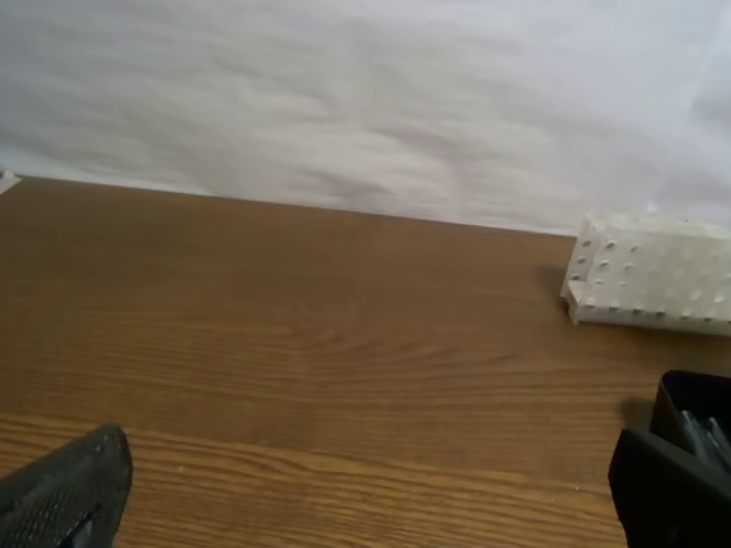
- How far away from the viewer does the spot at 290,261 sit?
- It's about 20.6 inches away.
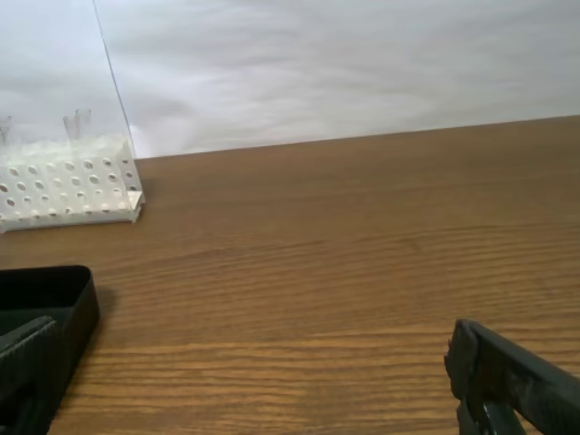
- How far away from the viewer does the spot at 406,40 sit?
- It's about 21.9 inches away.
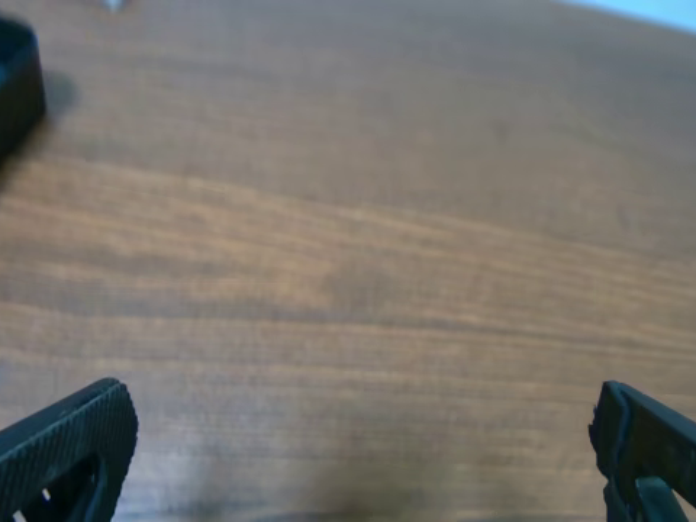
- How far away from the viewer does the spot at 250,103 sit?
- It's about 12.8 inches away.
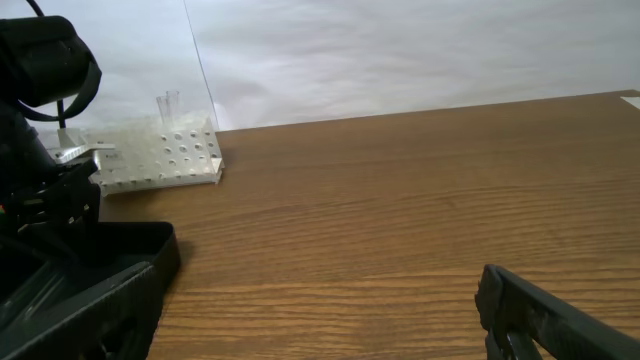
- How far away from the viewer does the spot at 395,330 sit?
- It's about 10.2 inches away.
